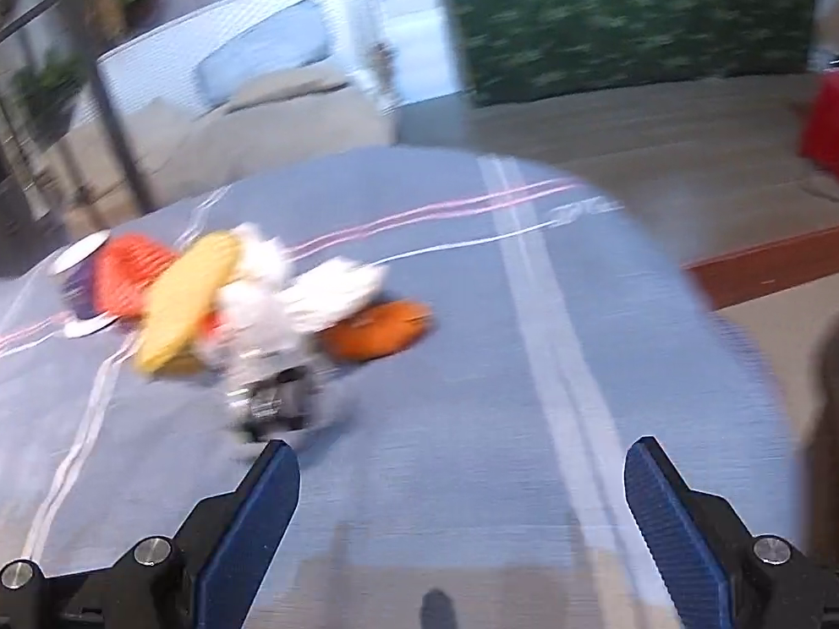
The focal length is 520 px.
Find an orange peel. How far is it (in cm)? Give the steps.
Position in the image: (377, 327)
Edges: (365, 308), (385, 357)
Span in the image = sqrt((385 - 365)^2 + (357 - 308)^2) = 53 px
Physical span: about 3.0 cm
Depth = focal length * physical span / span in the image = 520 * 3.0 / 53 = 29.4 cm
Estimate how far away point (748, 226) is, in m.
1.139
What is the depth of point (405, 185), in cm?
43.5
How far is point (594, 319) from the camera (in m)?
0.263
